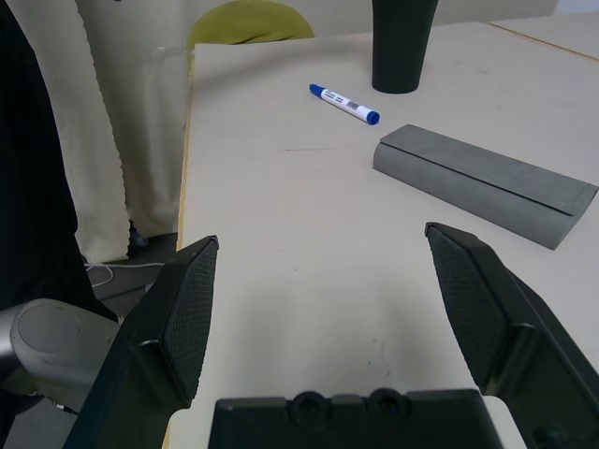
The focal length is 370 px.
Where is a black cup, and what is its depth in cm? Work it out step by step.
Position in the image: (402, 21)
Endpoints: (373, 46), (426, 46)
Span in the image = 426 - 373 = 53 px
Real span ~ 6.4 cm
Distance from the camera = focal length * real span / span in the image = 370 * 6.4 / 53 = 44.7 cm
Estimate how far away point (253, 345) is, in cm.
20.4
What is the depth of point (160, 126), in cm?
121.1
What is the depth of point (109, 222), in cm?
126.1
